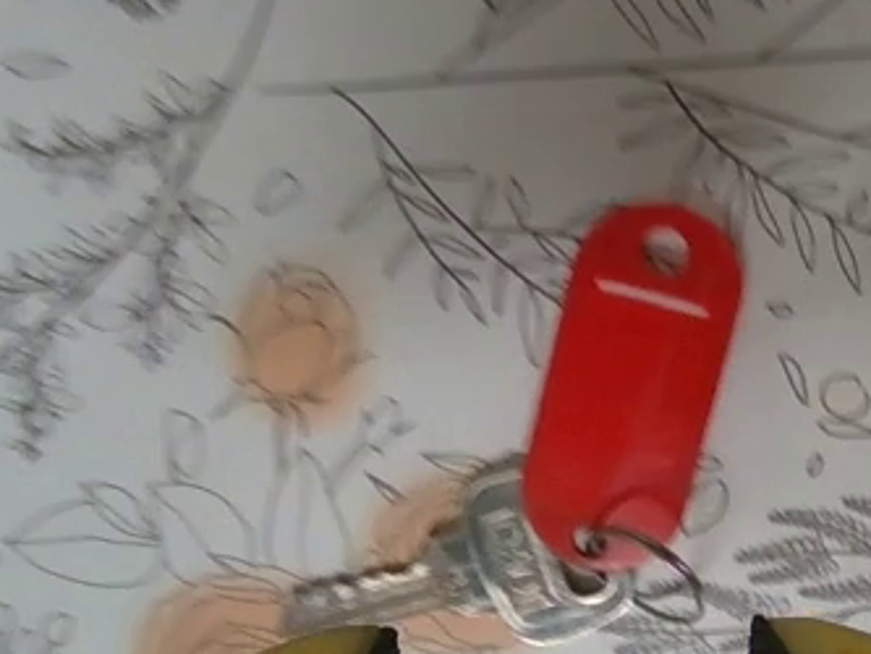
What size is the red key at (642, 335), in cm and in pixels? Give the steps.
Real size ≈ 4.8 cm
Endpoints: (586, 564), (675, 206)
Apparent size = √((675 − 586)² + (564 − 206)²) = 369 px
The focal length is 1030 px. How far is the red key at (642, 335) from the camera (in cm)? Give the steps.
Distance from the camera = focal length × real size ÷ apparent size = 1030 × 4.8 ÷ 369 = 13.4 cm
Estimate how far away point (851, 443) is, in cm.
13.0
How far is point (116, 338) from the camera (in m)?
0.146
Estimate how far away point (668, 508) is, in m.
0.132
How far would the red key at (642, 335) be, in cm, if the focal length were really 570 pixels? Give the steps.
Distance from the camera = focal length × real size ÷ apparent size = 570 × 4.8 ÷ 369 = 7.4 cm
